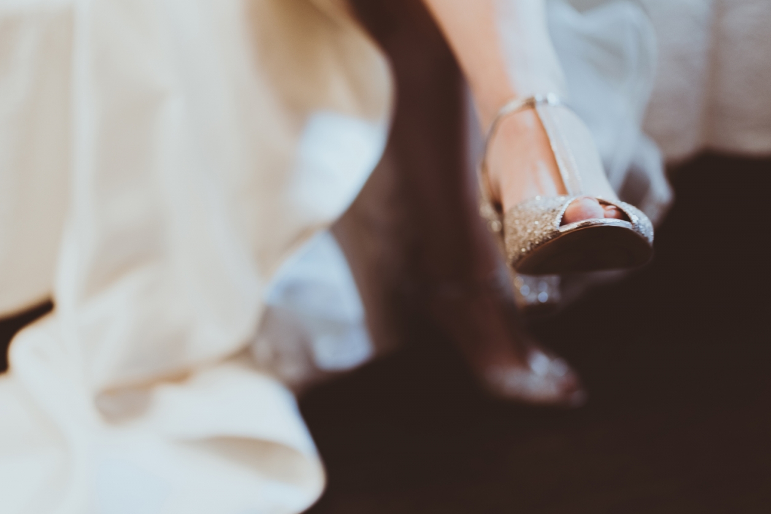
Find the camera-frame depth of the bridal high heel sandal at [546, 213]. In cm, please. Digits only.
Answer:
49.0
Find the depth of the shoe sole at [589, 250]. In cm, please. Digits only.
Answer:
48.8
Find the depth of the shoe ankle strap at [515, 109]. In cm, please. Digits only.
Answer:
55.0
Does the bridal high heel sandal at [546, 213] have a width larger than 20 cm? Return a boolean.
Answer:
False
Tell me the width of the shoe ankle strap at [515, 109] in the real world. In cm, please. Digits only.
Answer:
0.9
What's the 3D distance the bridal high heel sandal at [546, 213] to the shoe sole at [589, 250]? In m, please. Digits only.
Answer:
0.034
